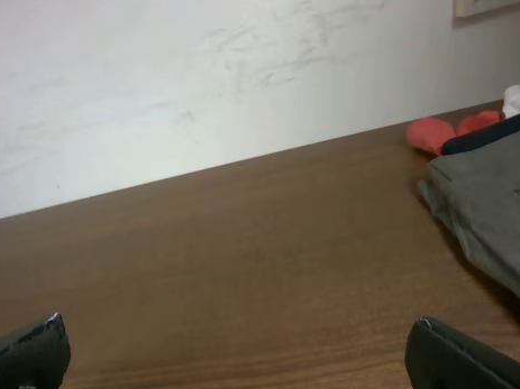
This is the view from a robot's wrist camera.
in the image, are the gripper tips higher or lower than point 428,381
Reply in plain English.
The gripper tips are higher in the image.
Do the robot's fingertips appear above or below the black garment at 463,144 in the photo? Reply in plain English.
In the photo, the robot's fingertips are below the black garment at 463,144.
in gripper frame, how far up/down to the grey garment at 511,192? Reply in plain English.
The up/down move of the end effector in its own frame that lines it up with the grey garment at 511,192 is 2.2 inches down.
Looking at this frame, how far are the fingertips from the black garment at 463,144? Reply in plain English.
The straight-line distance between the gripper tips and the black garment at 463,144 is 17.1 inches.
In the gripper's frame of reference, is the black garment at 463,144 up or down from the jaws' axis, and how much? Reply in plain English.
The gripper's vertical error to the black garment at 463,144, expressed in its own frame, is 1.8 inches down.
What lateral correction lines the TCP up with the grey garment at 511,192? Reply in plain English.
Relative to the jaws, the side-to-side position of the grey garment at 511,192 is 9.7 inches right.
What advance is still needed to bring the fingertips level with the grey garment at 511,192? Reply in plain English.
The forward offset of the grey garment at 511,192 from the gripper's fingertips along the tool axis is 9.0 inches.
